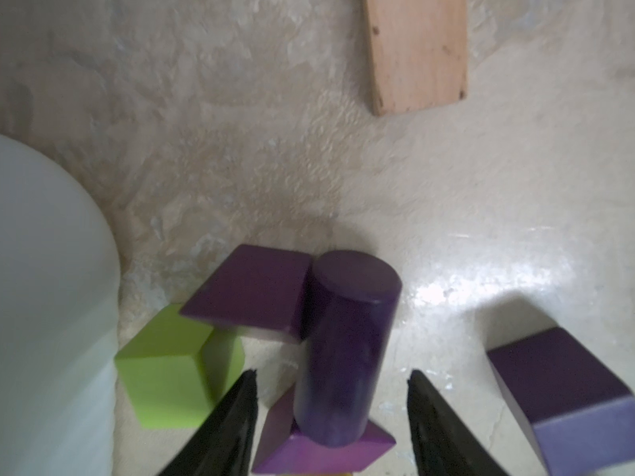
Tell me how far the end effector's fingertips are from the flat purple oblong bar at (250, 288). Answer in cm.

4.6

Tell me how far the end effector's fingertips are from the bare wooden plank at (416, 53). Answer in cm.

9.9

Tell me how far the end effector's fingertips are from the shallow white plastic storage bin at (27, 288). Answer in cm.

9.1

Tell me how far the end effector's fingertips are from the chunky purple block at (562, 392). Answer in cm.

7.6

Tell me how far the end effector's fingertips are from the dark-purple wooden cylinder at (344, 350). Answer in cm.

2.2

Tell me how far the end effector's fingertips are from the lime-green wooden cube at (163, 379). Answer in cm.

5.7

